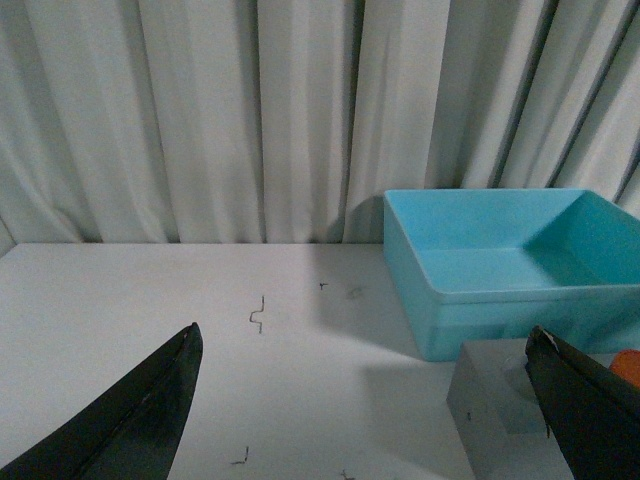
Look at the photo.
> Which is farther from the spot the photo was taken from, pixel (x=605, y=144) or pixel (x=204, y=451)?
pixel (x=605, y=144)
> In terms of distance from the camera, does pixel (x=397, y=365) exceed pixel (x=634, y=207)? (yes/no)
no
> quick check: pixel (x=153, y=462) or pixel (x=70, y=331) closer to cam?
pixel (x=153, y=462)
> How far away does pixel (x=166, y=153) sit from the point where this was shot (cm)?
about 53.2 cm
> Please estimate how far pixel (x=153, y=462) lies from pixel (x=166, y=153). In cm, please.
about 51.4 cm
